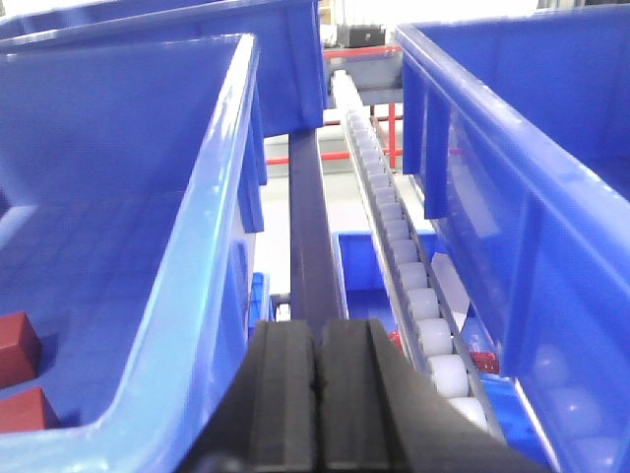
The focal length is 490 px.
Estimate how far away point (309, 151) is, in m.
0.630
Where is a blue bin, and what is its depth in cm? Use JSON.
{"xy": [517, 160], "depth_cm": 23.4}
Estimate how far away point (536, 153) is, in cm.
22.6
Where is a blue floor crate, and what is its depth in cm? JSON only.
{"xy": [285, 25], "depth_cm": 58.7}
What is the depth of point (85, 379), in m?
0.343
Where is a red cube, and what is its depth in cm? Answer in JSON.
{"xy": [21, 347], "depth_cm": 33.2}
